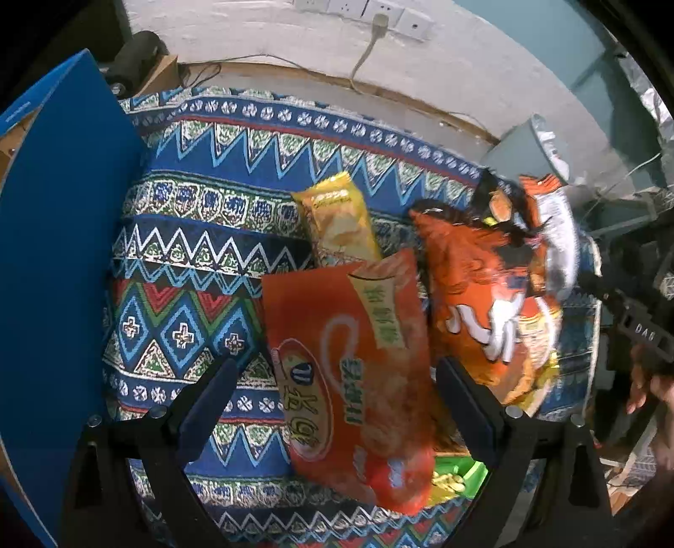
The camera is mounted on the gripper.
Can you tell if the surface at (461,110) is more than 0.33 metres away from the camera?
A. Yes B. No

A

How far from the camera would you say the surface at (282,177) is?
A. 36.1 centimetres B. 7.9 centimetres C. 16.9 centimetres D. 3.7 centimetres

C

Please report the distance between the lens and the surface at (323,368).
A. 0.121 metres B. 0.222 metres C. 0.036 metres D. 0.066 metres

A

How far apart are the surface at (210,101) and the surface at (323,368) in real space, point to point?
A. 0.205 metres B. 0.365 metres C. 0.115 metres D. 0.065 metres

A

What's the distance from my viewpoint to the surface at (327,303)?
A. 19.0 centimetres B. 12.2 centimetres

B

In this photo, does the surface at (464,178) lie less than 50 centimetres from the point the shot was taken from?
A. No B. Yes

B

